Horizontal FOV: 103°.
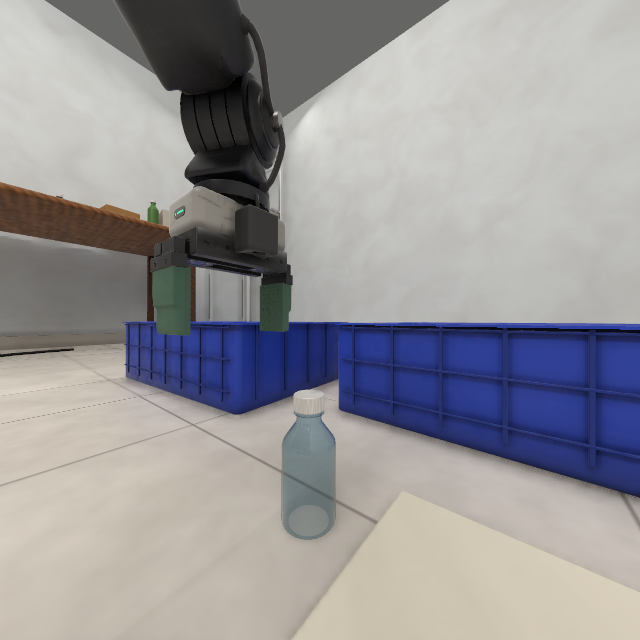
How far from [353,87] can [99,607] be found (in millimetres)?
3322

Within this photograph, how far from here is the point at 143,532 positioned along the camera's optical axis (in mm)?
247

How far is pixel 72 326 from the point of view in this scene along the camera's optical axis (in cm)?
203.3

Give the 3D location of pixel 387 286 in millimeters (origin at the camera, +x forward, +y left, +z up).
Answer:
(2204, -582, 289)

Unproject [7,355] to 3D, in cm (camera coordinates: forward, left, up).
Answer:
(142.3, 174.2, -19.8)

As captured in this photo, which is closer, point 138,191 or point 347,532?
point 347,532

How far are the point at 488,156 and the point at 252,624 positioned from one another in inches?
94.13

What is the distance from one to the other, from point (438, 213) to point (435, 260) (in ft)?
1.171

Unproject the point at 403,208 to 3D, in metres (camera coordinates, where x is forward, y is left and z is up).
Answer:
(2.119, -0.693, 0.925)

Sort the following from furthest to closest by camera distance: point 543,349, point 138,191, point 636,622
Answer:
point 138,191
point 543,349
point 636,622

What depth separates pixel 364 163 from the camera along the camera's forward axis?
2.345 metres

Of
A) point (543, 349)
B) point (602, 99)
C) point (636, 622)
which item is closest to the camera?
point (636, 622)

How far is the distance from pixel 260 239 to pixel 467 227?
6.730 feet

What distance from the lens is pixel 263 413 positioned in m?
0.564

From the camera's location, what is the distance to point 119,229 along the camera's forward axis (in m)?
1.676

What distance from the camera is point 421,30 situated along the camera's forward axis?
2034 mm

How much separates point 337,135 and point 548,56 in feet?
5.173

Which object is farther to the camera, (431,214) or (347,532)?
(431,214)

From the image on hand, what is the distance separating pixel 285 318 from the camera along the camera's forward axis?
0.892 ft

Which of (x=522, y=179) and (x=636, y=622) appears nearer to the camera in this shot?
(x=636, y=622)

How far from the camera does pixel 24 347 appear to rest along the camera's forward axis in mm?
1797

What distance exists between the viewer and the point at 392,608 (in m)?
0.172

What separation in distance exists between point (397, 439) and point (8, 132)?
120.61 inches
